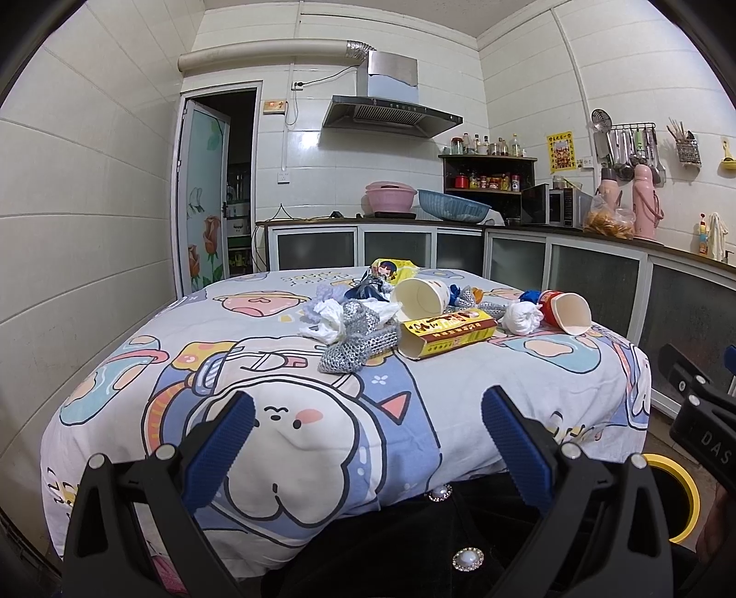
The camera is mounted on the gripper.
**Question:** What depth would a depth sensor at the camera report for the surface at (199,469)? Report lengths in m.
**Answer:** 0.06 m

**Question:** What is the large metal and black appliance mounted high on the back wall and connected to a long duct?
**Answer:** A range hood

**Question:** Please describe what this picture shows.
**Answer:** The picture shows a white-tiled kitchen in which a table with a cartoon-patterned cloth holds paper cups, a yellow box and crumpled wrappers, with a gripper in the foreground.

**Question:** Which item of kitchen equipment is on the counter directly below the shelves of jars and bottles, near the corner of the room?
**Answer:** A microwave oven

**Question:** How far are the surface at (270,91) and the surface at (553,131) from each other? Report lengths in m.
**Answer:** 2.18 m

**Question:** hey which is further back, the surface at (553,131) or the table at pixel (138,368)
**Answer:** the surface at (553,131)

